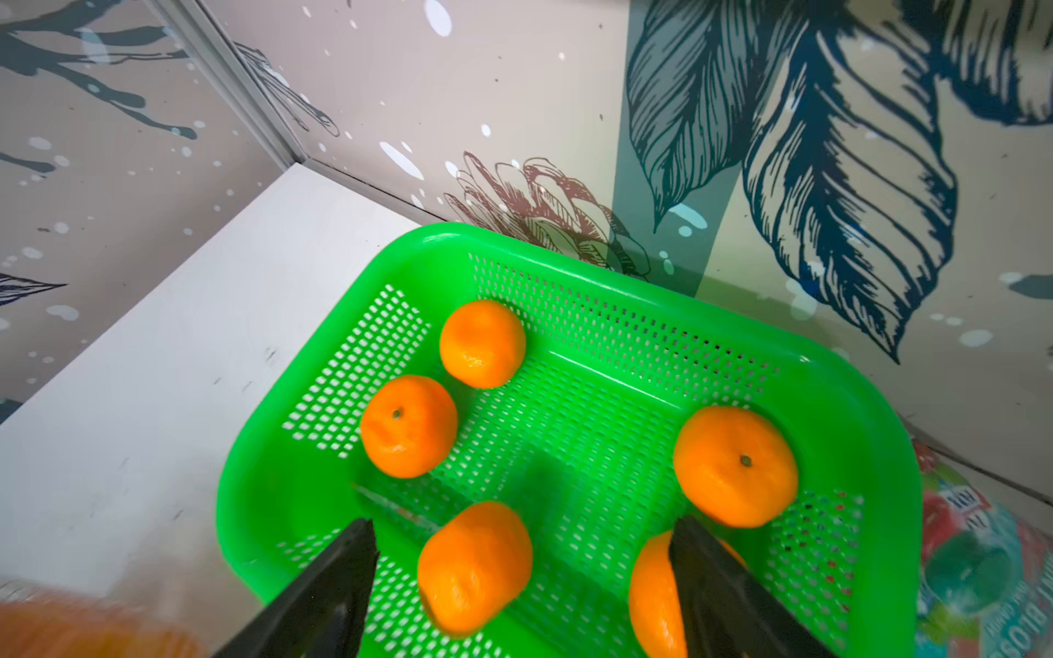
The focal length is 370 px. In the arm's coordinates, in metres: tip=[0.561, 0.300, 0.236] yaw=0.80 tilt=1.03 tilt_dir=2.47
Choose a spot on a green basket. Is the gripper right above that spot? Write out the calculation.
Green basket: at (638, 355)
Going straight down, the gripper lands at: (567, 558)
Offset right in the image ≈ 0.066 m
Offset up in the image ≈ 0.132 m
Image right, in the arm's axes = (cos(yaw), sin(yaw)) = (cos(0.80), sin(0.80)) = (0.697, 0.717)
Image up, in the arm's axes = (-sin(yaw), cos(yaw)) = (-0.717, 0.697)
Move = offset right × image right + offset up × image up = 0.066 × (0.697, 0.717) + 0.132 × (-0.717, 0.697) = (-0.049, 0.139) m
New position = tip + move = (0.561, 0.300) + (-0.049, 0.139) = (0.512, 0.439) m
Distance to move = √((-0.049)² + 0.139²) = 0.147 m
Lined up (within 0.02 m)? 0.147 ≥ 0.02, so no
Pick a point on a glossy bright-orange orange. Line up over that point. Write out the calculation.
Glossy bright-orange orange: at (411, 412)
Going straight down, the gripper lands at: (567, 558)
Offset right in the image ≈ -0.111 m
Offset up in the image ≈ 0.087 m
Image right, in the arm's axes = (cos(yaw), sin(yaw)) = (cos(0.80), sin(0.80)) = (0.697, 0.717)
Image up, in the arm's axes = (-sin(yaw), cos(yaw)) = (-0.717, 0.697)
Move = offset right × image right + offset up × image up = -0.111 × (0.697, 0.717) + 0.087 × (-0.717, 0.697) = (-0.140, -0.019) m
New position = tip + move = (0.561, 0.300) + (-0.140, -0.019) = (0.421, 0.281) m
Distance to move = √((-0.140)² + (-0.019)²) = 0.141 m
Lined up to begin with (within 0.02 m)? 0.141 ≥ 0.02, so no
